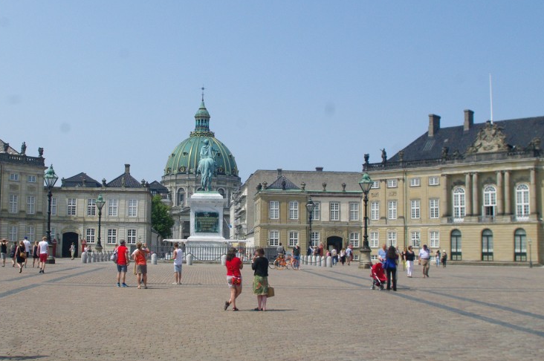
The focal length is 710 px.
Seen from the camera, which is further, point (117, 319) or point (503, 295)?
point (503, 295)

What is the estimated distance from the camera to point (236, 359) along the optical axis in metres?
10.2

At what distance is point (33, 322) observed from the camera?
13879 millimetres

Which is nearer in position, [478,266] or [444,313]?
[444,313]

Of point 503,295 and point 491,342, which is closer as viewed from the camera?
point 491,342

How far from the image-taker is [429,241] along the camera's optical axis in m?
77.9

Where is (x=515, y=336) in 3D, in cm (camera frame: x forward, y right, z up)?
(1337, 441, -284)

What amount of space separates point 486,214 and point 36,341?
6834 centimetres

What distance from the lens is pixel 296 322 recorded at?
49.0ft

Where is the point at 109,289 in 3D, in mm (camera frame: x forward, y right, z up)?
(23609, -5476, -3678)

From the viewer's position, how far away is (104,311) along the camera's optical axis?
53.1 feet

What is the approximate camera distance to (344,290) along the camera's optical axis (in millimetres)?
25277

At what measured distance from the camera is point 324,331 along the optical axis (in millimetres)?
13413

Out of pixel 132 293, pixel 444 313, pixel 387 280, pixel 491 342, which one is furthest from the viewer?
pixel 387 280

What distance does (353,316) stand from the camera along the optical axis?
16.2 meters

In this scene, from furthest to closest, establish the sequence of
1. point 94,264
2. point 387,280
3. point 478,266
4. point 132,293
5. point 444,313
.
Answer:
point 478,266
point 94,264
point 387,280
point 132,293
point 444,313

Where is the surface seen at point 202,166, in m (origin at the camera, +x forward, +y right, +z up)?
(57.88, -5.68, 1.12)

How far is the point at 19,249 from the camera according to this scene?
1306 inches

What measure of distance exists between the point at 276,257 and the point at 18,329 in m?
42.3

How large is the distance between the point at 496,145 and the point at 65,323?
219 feet

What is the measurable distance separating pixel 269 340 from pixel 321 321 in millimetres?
3277

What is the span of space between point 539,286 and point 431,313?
1528 cm

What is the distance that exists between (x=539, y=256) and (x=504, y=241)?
3.44m
